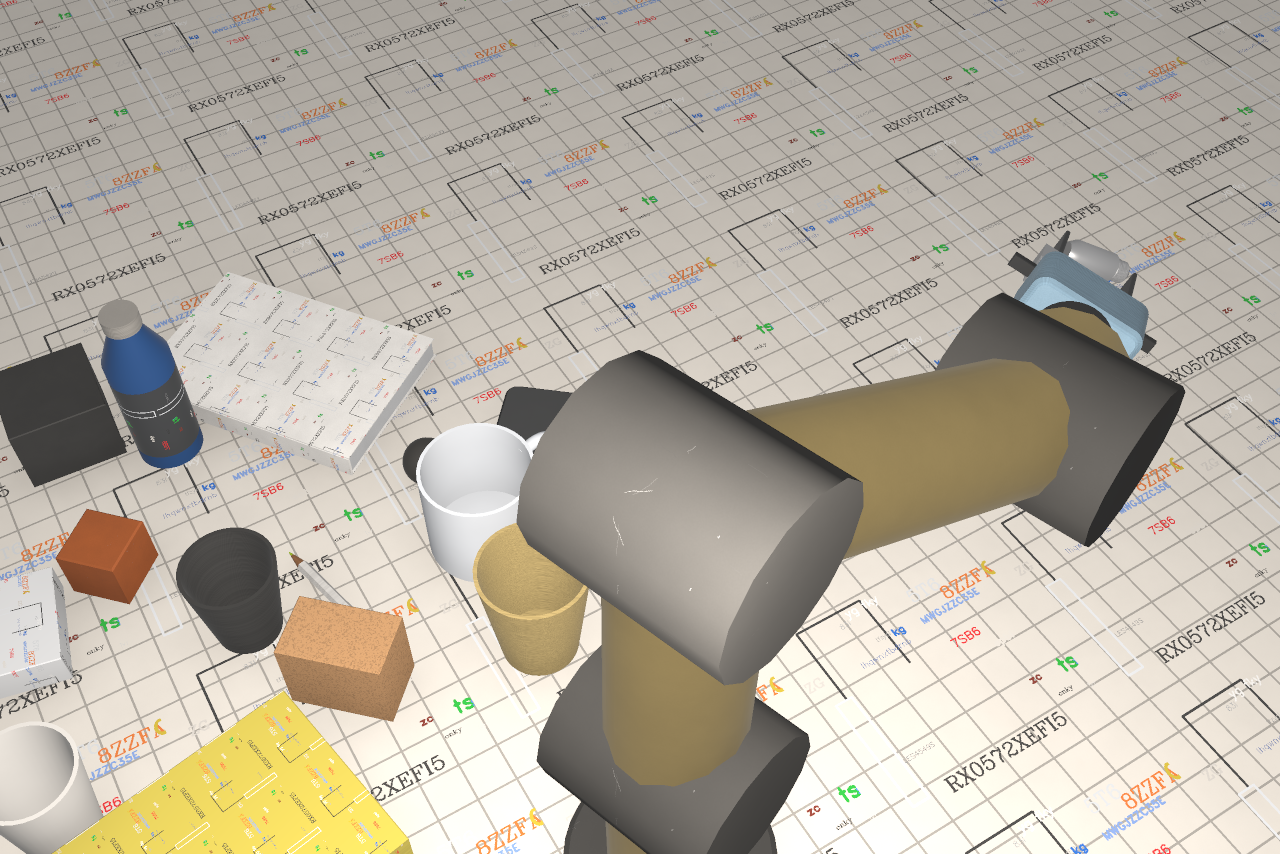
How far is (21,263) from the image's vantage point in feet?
4.417

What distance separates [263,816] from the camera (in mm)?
929

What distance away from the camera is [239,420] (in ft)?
3.918

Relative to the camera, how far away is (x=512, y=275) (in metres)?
1.334

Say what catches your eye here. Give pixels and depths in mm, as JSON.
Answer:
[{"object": "block", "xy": [107, 556], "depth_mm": 1073}]

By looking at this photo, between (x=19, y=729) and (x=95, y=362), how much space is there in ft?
1.406

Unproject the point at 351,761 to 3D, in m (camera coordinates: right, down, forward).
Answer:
(-0.208, 0.241, 1.018)

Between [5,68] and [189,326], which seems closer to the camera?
[189,326]

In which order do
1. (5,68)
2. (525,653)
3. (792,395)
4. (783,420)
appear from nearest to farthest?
(783,420)
(525,653)
(792,395)
(5,68)

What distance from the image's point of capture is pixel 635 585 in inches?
24.13

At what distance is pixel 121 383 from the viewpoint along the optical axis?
1.106m

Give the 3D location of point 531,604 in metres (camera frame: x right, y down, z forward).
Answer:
(-0.084, 0.137, 1.089)

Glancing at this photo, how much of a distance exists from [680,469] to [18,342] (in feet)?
2.946

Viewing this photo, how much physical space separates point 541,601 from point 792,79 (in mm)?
712

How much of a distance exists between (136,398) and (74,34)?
2.177 ft

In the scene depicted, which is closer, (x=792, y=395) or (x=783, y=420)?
(x=783, y=420)

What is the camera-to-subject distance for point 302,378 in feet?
4.012

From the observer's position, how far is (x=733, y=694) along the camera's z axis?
2.336ft
